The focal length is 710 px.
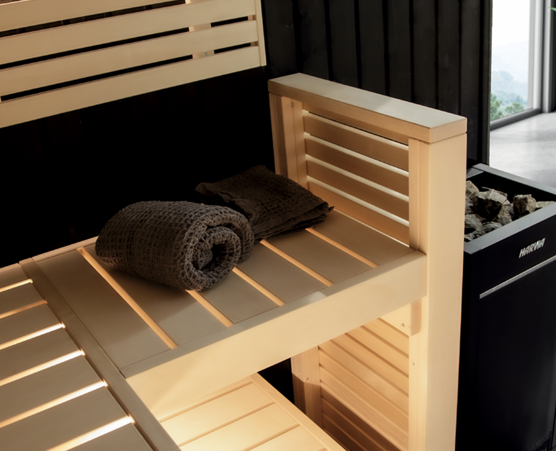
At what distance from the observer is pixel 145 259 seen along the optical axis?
1286 millimetres

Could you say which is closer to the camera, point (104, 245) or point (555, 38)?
point (104, 245)

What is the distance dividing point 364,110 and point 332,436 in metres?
1.02

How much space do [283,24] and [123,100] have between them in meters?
0.43

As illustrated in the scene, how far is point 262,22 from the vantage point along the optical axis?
5.38 ft

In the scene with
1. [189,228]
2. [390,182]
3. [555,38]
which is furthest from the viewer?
[555,38]

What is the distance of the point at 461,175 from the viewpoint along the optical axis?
4.51ft

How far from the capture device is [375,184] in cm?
161

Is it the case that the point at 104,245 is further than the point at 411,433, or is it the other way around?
the point at 411,433

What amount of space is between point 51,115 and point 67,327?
46 centimetres

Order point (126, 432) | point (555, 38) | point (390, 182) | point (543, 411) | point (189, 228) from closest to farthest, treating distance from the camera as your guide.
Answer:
point (126, 432) < point (189, 228) < point (390, 182) < point (543, 411) < point (555, 38)

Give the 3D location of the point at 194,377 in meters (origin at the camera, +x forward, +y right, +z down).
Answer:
(1.16, -0.14, 0.25)

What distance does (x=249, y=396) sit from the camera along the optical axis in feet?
5.98

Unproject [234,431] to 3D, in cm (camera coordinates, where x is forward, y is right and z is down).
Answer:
(172, -11, 50)

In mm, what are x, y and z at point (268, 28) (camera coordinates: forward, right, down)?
(1662, -22, -463)

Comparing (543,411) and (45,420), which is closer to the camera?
(45,420)

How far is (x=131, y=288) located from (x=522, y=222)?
2.90 ft

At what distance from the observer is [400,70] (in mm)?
1912

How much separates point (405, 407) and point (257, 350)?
59cm

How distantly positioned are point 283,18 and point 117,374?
961 mm

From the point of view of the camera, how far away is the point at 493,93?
407cm

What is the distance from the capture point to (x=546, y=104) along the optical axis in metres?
4.30

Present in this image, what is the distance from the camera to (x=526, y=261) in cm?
162
